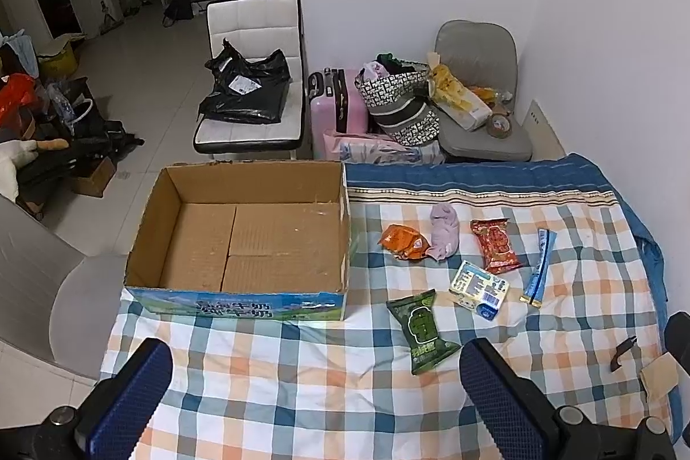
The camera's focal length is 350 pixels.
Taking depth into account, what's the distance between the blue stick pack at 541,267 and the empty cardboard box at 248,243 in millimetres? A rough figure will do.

523

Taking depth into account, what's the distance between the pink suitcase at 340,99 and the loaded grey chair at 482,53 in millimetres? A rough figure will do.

637

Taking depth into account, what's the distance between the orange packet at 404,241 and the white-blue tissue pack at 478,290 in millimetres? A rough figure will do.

148

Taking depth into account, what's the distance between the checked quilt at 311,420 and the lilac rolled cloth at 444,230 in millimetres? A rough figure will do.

385

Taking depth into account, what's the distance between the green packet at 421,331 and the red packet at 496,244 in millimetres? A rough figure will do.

229

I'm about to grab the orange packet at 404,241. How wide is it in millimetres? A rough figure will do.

80

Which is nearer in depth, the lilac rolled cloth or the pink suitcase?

lilac rolled cloth

